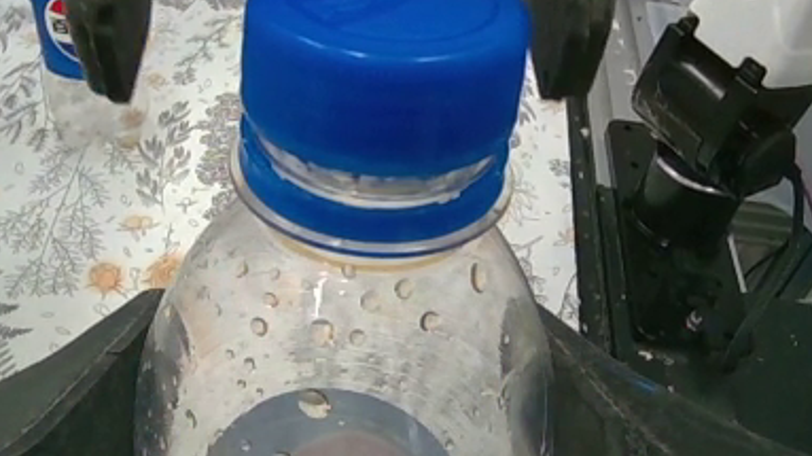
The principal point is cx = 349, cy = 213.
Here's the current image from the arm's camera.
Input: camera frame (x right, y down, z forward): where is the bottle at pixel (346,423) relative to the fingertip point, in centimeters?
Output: (0.1, 0.6, -5.4)
